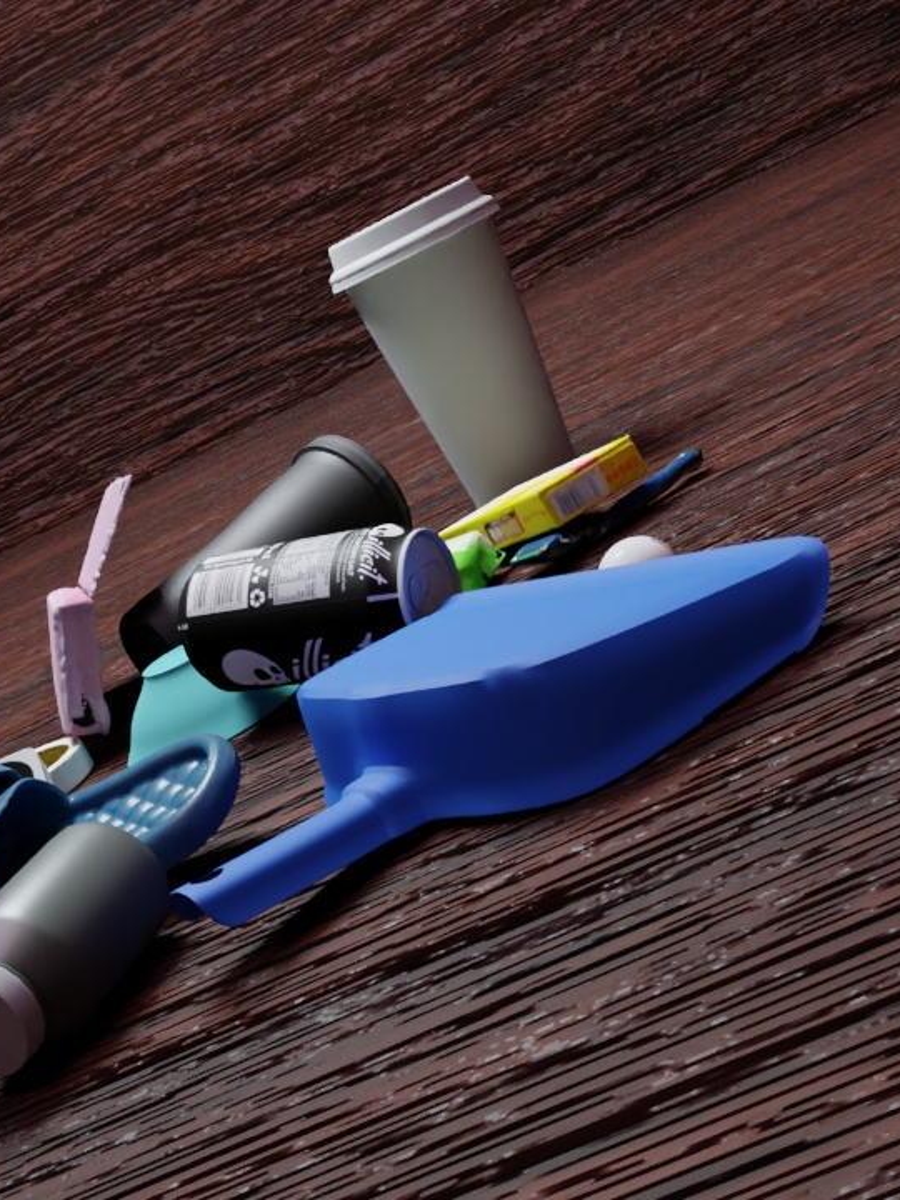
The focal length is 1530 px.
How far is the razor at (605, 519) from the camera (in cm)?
90.7
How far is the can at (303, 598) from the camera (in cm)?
85.0
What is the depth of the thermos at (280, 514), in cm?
107.1
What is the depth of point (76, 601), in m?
1.05
